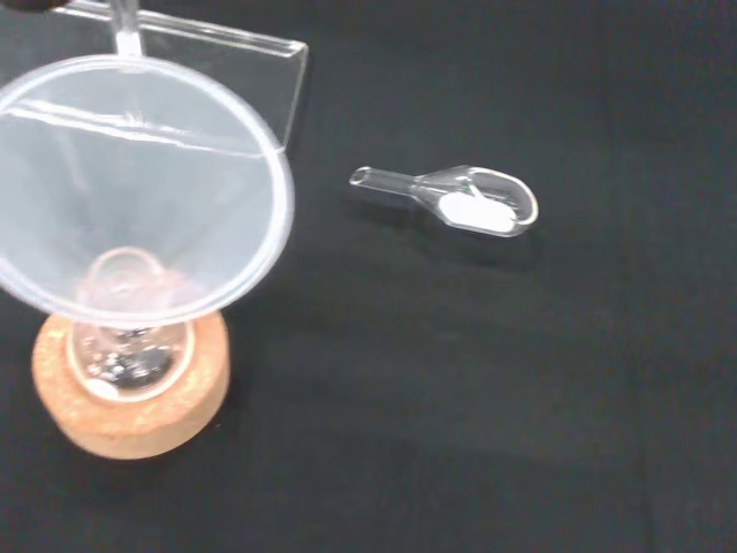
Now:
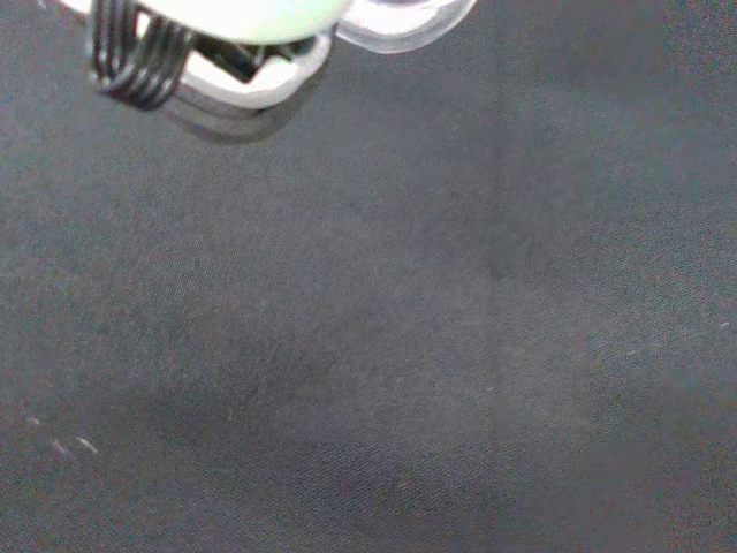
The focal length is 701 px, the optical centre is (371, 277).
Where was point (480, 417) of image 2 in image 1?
[625, 325]
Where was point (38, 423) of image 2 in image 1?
[427, 321]
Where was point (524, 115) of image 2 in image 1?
[629, 162]
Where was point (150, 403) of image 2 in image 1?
[473, 314]
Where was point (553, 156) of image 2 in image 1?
[647, 188]
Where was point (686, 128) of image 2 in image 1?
[717, 172]
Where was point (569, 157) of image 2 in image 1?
[655, 189]
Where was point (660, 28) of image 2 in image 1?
[701, 105]
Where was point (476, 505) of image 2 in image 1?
[627, 363]
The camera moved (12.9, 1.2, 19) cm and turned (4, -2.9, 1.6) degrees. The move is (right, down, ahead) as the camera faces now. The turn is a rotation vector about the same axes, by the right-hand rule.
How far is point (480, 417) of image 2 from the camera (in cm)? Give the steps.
In image 1: (625, 325)
Lens distortion: small
Corrected for the turn = (625, 325) rotated by (-4, 2.9, -1.6) degrees = (670, 368)
Shift in x = 670 - 480 = 190 px
Pixels from centre = 670 - 371 = 299 px
Depth = (focal length * move right - pixels from centre * move ahead) / shift = (701 * 12.9 - 299 * 19) / 190 = (9042.9 - 5681) / 190 = 3361.9 / 190 = 17.7 cm
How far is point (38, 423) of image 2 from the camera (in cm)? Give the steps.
In image 1: (427, 321)
Lens distortion: small
Corrected for the turn = (427, 321) rotated by (-4, 2.9, -1.6) degrees = (465, 369)
Shift in x = 465 - 38 = 427 px
Pixels from centre = 465 - 371 = 94 px
Depth = (focal length * move right - pixels from centre * move ahead) / shift = (701 * 12.9 - 94 * 19) / 427 = (9042.9 - 1786) / 427 = 7256.9 / 427 = 17.0 cm
